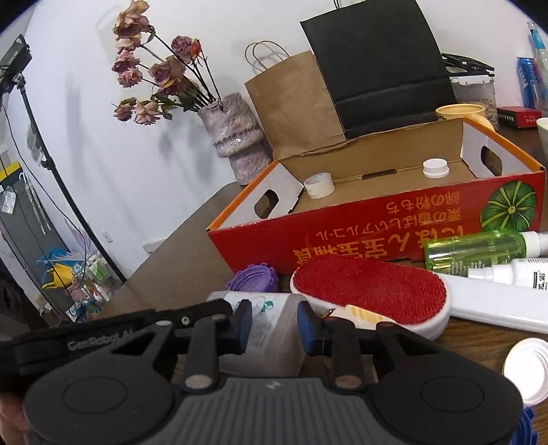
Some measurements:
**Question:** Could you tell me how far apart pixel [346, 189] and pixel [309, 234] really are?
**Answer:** 19.8 cm or so.

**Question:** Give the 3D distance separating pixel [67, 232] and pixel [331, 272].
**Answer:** It's about 254.0 cm.

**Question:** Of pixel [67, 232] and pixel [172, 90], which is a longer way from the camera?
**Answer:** Pixel [67, 232] is deeper.

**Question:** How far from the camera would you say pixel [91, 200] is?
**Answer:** That's 127.1 cm.

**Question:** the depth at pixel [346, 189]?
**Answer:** It's 38.5 cm away.

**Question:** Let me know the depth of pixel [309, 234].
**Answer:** I'd estimate 22.3 cm.

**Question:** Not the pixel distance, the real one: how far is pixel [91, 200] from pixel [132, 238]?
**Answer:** Straight line: 40.2 cm.

